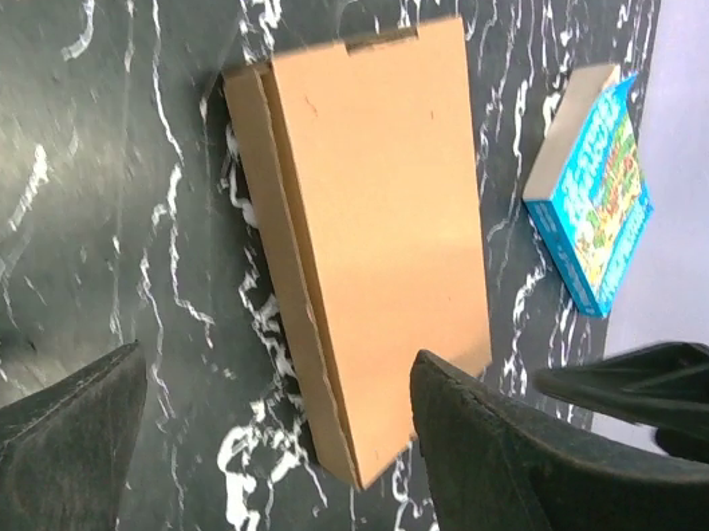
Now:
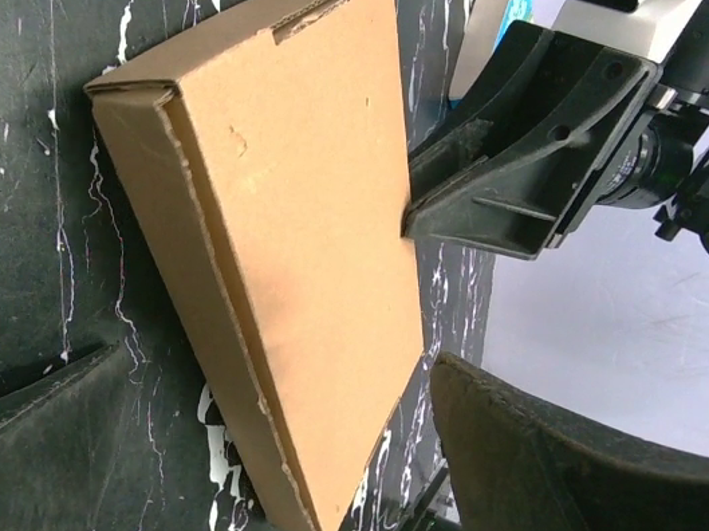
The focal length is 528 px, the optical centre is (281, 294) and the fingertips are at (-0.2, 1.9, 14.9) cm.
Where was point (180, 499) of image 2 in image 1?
[196, 530]
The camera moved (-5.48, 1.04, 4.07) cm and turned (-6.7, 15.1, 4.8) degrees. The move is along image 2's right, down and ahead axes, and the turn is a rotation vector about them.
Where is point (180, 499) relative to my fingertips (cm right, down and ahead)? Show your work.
In image 1: (196, 530)
Lens distortion: small
Corrected for the turn = (196, 530) rotated by (6.7, -15.1, -4.8) degrees = (70, 486)
Shift in x = 70 − 180 = -110 px
Pixels from centre = 70 − 281 = -211 px
Depth = (focal length × move right − pixels from centre × move ahead) / shift = (528 × (-5.48) − (-211) × 4.07) / (-110) = (-2893.44 − (-858.77)) / (-110) = -2034.67 / (-110) = 18.5 cm
Right of the camera = (x − centre x) × depth / focal length = (180 − 281) × 18.5 / 528 = -3.5 cm
Down from the camera = (y − centre y) × depth / focal length = (499 − 294) × 18.5 / 528 = 7.2 cm
Offset = (right, down, depth) − fingertips = (-3.5, 7.2, 18.5) − (-0.2, 1.9, 14.9) = (-3.3, 5.3, 3.6) cm
Between the fingers? no
